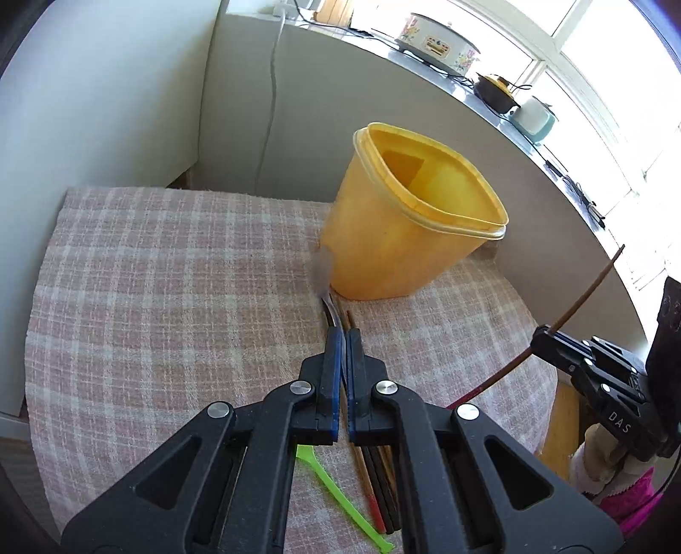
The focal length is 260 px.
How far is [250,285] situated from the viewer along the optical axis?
0.223 m

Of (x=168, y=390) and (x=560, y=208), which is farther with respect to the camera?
(x=560, y=208)

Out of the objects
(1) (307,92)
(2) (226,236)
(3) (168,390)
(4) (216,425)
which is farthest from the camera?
(1) (307,92)

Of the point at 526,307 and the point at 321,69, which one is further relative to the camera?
the point at 526,307

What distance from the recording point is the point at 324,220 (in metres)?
0.304

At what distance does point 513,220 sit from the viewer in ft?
1.028

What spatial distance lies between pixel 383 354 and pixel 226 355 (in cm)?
14.5

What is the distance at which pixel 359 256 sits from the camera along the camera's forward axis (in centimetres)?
21.5

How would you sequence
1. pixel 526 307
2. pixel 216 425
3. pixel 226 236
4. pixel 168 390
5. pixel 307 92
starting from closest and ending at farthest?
pixel 216 425 < pixel 168 390 < pixel 226 236 < pixel 307 92 < pixel 526 307

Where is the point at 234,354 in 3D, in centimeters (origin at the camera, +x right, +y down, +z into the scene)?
(-8.2, 6.2, 18.8)

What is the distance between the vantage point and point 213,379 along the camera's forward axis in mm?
171

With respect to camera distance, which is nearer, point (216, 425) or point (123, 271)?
point (216, 425)

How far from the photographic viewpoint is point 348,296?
26.1cm

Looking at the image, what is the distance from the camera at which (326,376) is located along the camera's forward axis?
0.284 ft

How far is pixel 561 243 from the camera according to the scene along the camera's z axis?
292 millimetres

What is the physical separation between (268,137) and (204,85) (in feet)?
0.569

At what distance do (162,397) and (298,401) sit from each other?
147mm

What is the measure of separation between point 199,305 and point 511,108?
975 mm

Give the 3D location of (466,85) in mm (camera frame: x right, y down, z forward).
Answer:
(371, -553, 558)

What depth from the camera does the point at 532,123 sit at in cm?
57.0

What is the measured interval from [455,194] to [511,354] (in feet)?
0.853

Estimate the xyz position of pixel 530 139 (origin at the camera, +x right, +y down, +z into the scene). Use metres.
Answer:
(0.620, -0.439, 0.607)

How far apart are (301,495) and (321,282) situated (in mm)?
196
